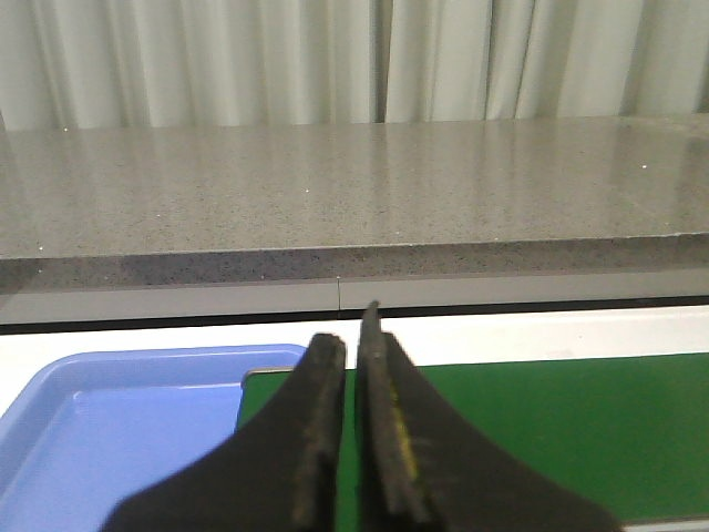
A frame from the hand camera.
<question>distance camera the point at (x=147, y=374)</question>
<answer>approximately 52.6 centimetres</answer>
<question>Estimate the distance between the camera and the point at (x=392, y=350).</question>
<answer>approximately 10.4 centimetres</answer>
<question>What is the distance between the camera and the point at (x=103, y=282)?</question>
<answer>approximately 60.3 centimetres</answer>
<question>The point at (x=452, y=79) — depth?</question>
<answer>approximately 111.9 centimetres</answer>
<question>Estimate the distance between the camera and the point at (x=394, y=82).</question>
<answer>approximately 112.3 centimetres</answer>
<question>closer one? the point at (x=430, y=311) / the point at (x=567, y=59)</question>
<answer>the point at (x=430, y=311)</answer>
